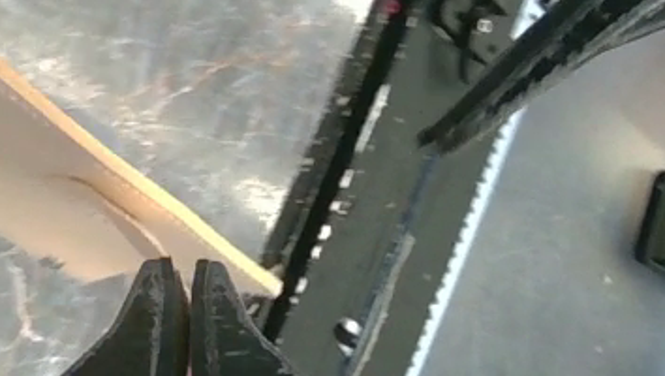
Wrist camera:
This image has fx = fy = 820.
- From the camera's point of view, is the point at column 489, row 164 or the point at column 147, row 249 farther away?
- The point at column 489, row 164
- Would you say the point at column 74, row 8 is behind the point at column 515, row 262, depth-wise, from the camera's view? (yes/no)
- No
- How far back from the lens is the point at column 27, row 31? Round it.
- 33 cm
- If I'm looking through this camera, how far away is the point at column 500, row 132? Round it.
- 57 cm
- Let me know the depth of the point at column 278, row 96. Round it.
- 44 cm
- Quick check: how far is the point at column 278, row 96 from the point at column 74, row 8? Round it.
- 13 cm
- What is the distance between the point at column 515, row 262 and the point at column 489, row 164, measured point to point? Round it.
- 8 cm
